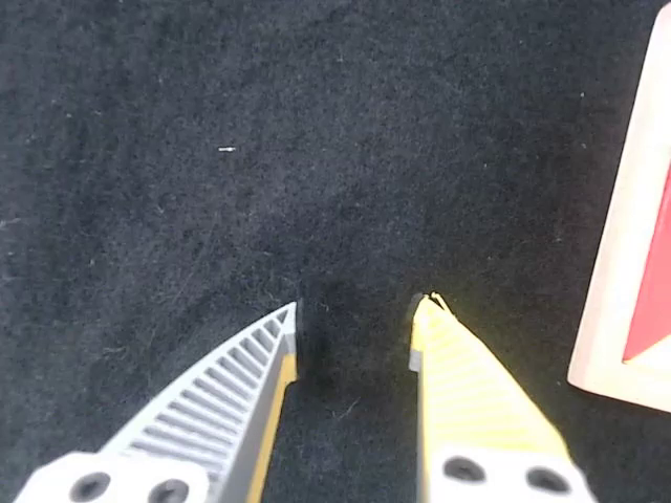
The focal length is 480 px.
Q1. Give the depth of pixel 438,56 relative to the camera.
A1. 142mm

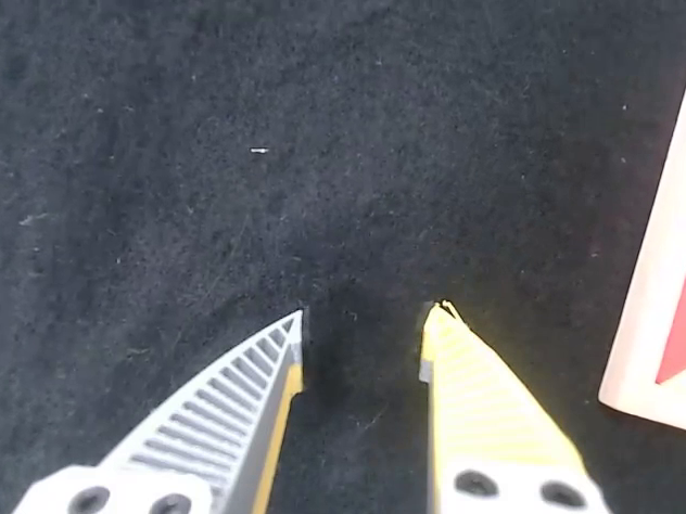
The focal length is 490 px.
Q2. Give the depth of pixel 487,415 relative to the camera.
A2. 93mm

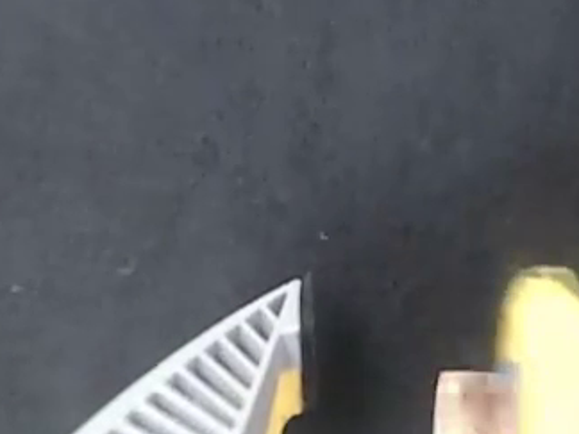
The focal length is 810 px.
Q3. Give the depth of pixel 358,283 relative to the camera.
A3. 128mm

